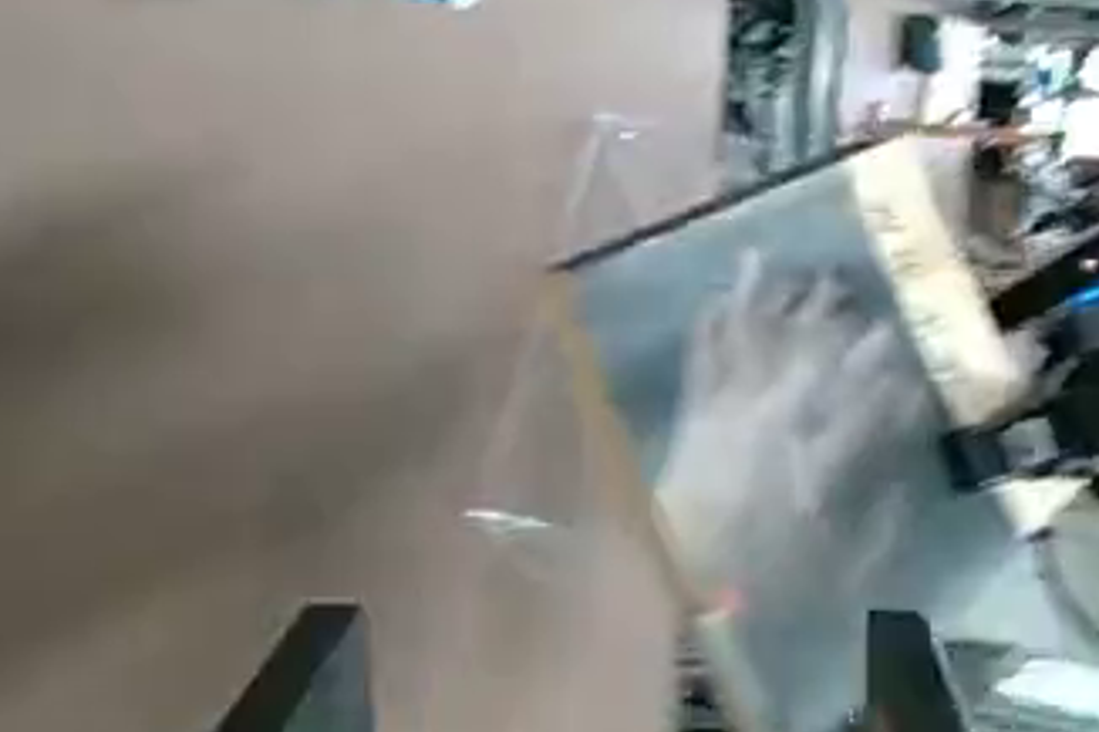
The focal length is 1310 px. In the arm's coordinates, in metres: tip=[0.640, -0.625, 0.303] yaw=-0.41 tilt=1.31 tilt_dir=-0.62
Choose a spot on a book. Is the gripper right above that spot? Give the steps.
Book: at (780, 352)
Going straight down, the gripper lands: left of the picture
Gap right in the picture: about 0.367 m
Gap up in the picture: about -0.124 m
Picture right, in the arm's axes = (cos(yaw), sin(yaw)) = (cos(-0.41), sin(-0.41)) = (0.917, -0.399)
Picture up, in the arm's axes = (-sin(yaw), cos(yaw)) = (0.399, 0.917)
Move = gap right * picture right + gap up * picture up = 0.367 * (0.917, -0.399) + (-0.124) * (0.399, 0.917) = (0.287, -0.260) m
Goal = tip + move = (0.640, -0.625) + (0.287, -0.260) = (0.927, -0.885) m
Distance to move = sqrt(0.287^2 + (-0.260)^2) = 0.387 m
Lined up (within 0.02 m)? 0.387 >= 0.02, so no
